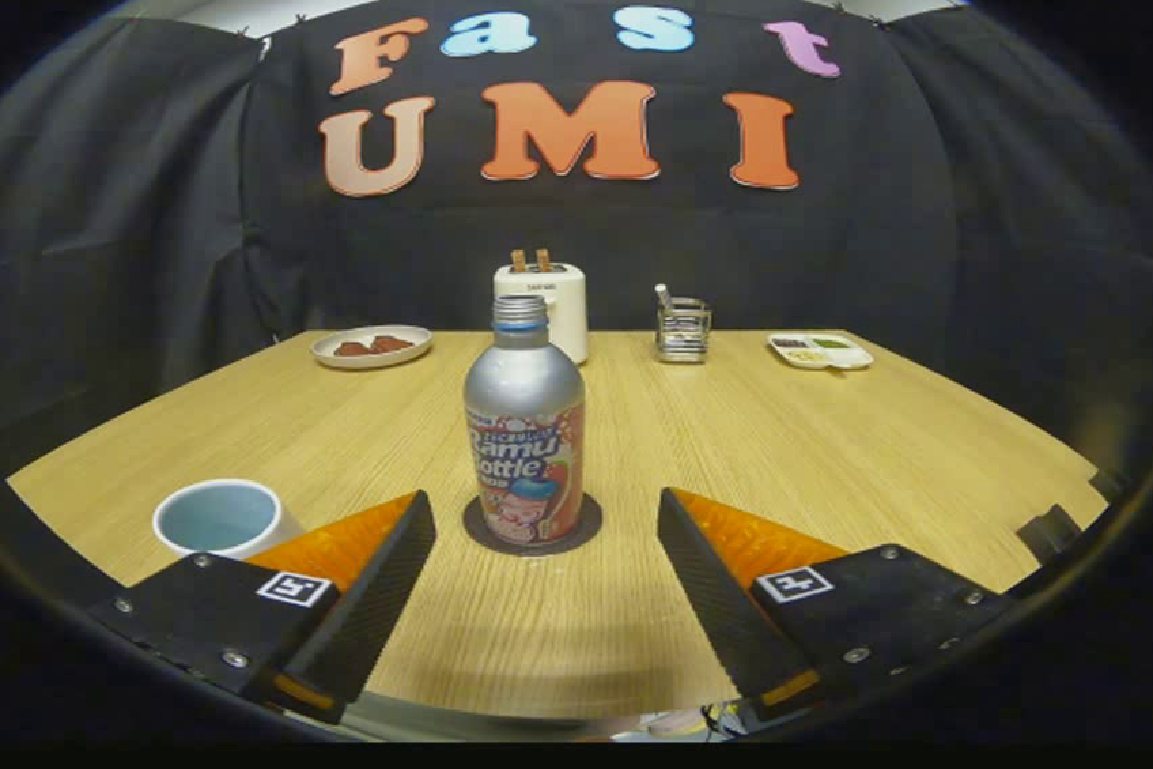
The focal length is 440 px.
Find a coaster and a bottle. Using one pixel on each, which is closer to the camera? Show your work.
Coaster: pixel (480, 531), depth ≈ 28.0 cm
Bottle: pixel (524, 436), depth ≈ 23.7 cm
Compare the depths: 23.7 < 28.0
Answer: bottle
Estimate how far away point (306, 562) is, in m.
0.093
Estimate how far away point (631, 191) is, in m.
0.862
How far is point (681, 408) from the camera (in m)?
0.497
